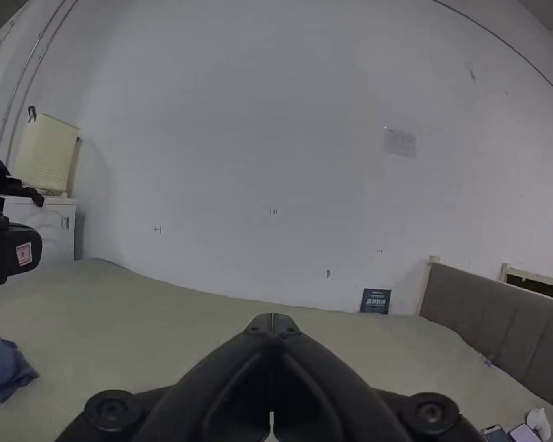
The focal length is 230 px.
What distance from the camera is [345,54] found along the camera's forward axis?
116.9cm

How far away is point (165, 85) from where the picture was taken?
1.202m

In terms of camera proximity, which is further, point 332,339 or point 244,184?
point 244,184

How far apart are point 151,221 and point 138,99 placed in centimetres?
82.6

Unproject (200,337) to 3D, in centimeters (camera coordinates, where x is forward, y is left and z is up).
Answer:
(66.7, 24.5, -38.2)

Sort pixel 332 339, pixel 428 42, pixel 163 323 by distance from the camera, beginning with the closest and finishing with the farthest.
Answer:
pixel 163 323 → pixel 332 339 → pixel 428 42

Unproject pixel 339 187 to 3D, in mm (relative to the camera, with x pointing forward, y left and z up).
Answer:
(1179, -334, 175)

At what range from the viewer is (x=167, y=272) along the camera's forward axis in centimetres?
119.8

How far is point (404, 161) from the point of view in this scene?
1.168 m

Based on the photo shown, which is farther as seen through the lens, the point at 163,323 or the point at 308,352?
the point at 163,323

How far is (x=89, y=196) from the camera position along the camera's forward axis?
1.221 metres

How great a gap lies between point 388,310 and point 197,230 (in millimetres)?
1161

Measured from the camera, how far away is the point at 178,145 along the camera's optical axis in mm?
1200

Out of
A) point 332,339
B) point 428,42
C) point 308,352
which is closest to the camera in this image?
point 308,352

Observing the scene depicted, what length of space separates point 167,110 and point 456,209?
74.47 inches

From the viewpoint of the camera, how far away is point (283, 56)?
117.9 centimetres

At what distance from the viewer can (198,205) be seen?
1.196 metres

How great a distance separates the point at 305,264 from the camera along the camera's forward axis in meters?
1.181

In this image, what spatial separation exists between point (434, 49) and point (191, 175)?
1966 millimetres

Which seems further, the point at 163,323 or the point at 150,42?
the point at 150,42

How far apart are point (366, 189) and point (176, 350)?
1.125 m

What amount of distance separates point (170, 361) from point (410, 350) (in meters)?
0.804

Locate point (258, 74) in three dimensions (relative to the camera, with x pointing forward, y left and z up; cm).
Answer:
(118.5, 10.8, 86.5)
